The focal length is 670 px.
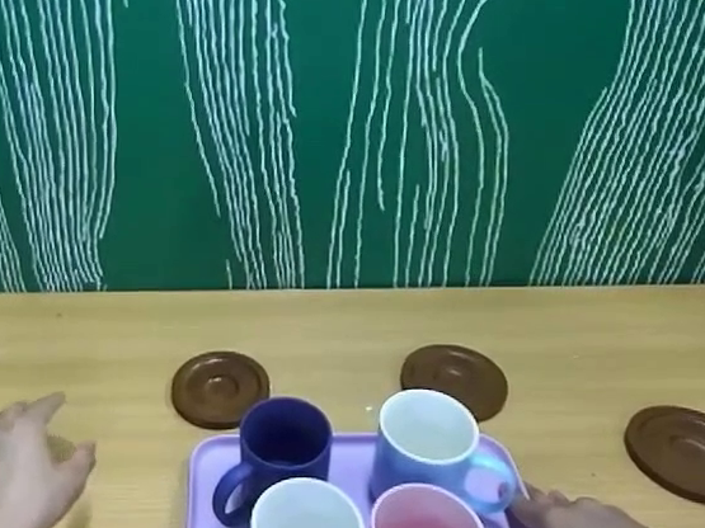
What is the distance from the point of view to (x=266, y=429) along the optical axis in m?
0.569

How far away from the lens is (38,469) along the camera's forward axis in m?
0.461

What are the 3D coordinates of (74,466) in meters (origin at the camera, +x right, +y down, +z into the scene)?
(-0.218, 0.162, 0.498)

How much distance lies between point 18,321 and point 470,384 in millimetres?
544

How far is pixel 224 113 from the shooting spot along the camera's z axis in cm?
74.1

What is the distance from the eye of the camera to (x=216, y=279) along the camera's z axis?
2.867ft

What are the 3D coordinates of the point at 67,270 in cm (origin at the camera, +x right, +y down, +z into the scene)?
(-37.5, 0.8, 83.7)

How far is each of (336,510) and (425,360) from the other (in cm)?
29.5

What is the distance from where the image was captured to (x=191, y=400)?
710mm

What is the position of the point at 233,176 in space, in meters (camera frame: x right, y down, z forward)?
(-0.140, -0.105, 0.791)

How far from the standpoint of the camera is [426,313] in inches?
34.61

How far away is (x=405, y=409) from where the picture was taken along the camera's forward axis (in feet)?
1.983

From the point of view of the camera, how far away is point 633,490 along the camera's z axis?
0.697m

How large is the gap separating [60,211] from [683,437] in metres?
0.708

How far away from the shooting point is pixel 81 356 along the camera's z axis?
755 mm

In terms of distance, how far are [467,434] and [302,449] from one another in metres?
0.139
